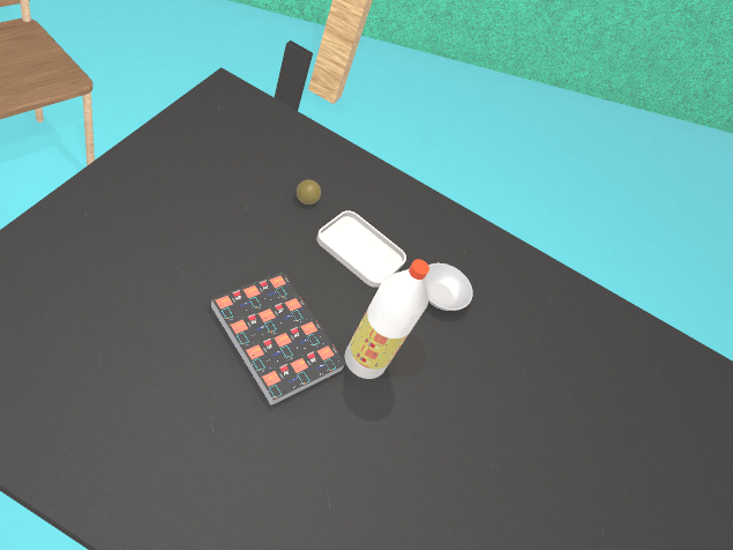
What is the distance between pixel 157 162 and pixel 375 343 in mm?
673

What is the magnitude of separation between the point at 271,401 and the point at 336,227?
473mm

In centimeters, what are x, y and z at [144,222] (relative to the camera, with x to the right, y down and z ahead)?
(-46.2, -10.9, 131.1)

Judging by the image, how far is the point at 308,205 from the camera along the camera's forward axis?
1477 mm

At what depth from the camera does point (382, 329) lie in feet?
3.66

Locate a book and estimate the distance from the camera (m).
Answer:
(277, 337), 1.209 m

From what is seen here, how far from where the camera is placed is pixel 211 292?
1.26m

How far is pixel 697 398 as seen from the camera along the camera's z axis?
147.6 cm

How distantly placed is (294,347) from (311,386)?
0.08 m

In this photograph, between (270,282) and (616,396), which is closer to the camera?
(270,282)

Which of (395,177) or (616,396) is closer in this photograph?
(616,396)

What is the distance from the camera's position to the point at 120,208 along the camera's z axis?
1.31 metres

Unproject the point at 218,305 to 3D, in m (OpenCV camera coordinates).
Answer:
(-0.284, 0.059, 1.213)

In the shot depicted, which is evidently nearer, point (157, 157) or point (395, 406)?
point (395, 406)

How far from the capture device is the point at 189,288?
124.9 cm

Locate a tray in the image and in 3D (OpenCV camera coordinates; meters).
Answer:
(361, 247), at (-0.011, -0.062, 1.442)

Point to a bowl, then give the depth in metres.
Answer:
(448, 288), 1.445 metres

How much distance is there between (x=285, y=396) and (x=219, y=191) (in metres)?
0.52

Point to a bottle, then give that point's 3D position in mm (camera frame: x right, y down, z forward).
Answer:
(388, 321), at (38, 81, 1094)

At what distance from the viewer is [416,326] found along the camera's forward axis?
135.9cm

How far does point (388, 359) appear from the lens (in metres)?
1.20
